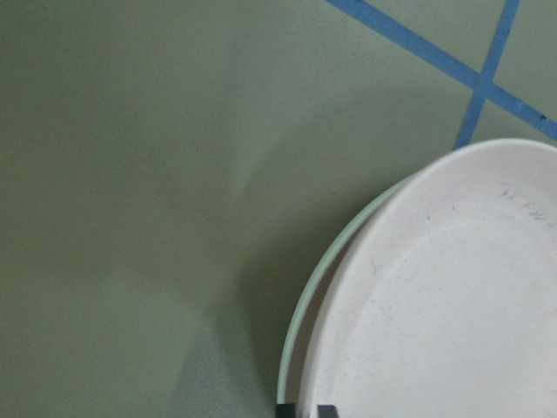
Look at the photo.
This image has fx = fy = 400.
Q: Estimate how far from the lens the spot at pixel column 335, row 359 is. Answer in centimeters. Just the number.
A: 17.6
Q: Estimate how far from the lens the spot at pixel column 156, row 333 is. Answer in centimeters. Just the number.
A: 18.2
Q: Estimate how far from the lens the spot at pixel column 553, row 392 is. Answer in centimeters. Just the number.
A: 23.4
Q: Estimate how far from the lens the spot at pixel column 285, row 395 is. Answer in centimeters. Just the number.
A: 16.5
